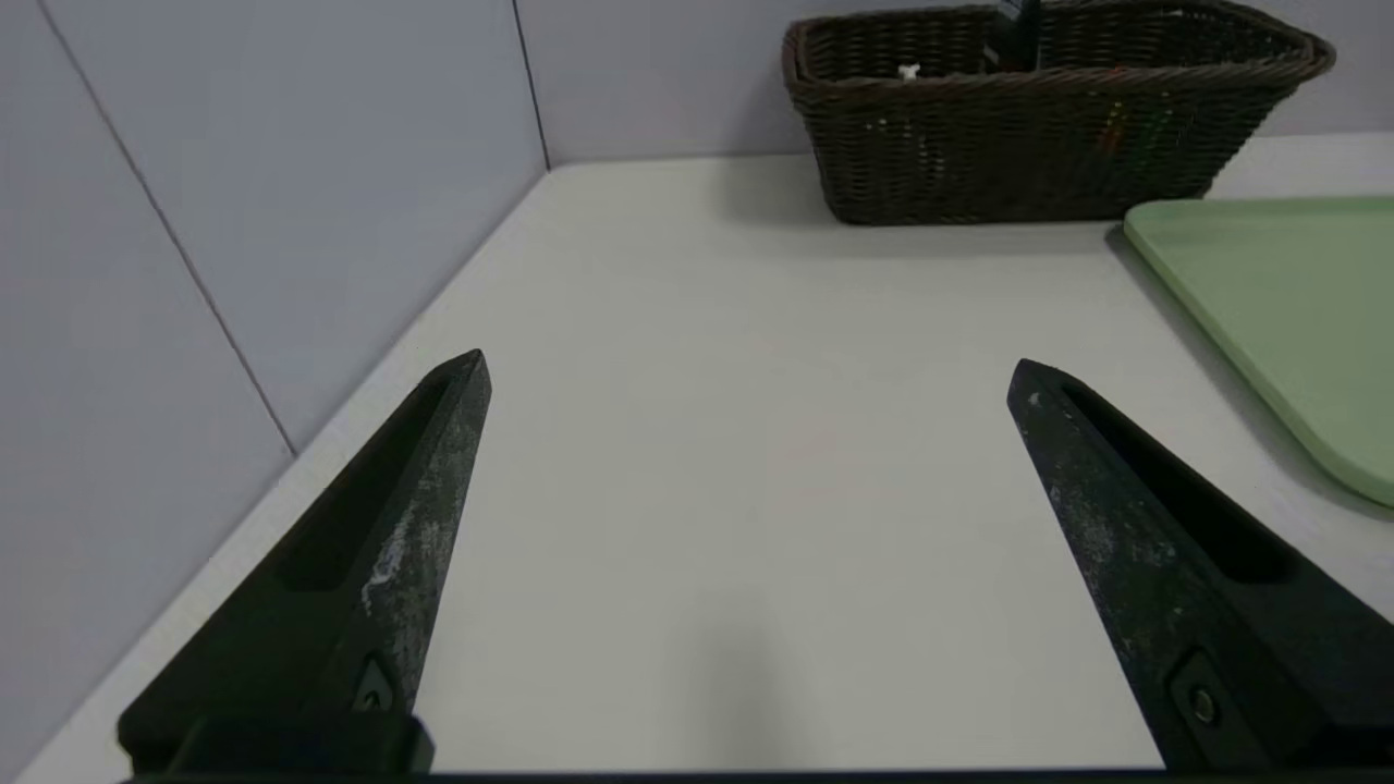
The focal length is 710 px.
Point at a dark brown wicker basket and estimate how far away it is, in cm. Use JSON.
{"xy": [1105, 132], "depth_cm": 40.2}
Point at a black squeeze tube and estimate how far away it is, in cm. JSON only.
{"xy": [1014, 39], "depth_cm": 51.1}
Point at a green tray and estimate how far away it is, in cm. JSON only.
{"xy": [1275, 268], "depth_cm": 38.1}
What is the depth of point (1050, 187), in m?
0.44
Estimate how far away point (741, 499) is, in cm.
27.9
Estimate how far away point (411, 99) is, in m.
0.42
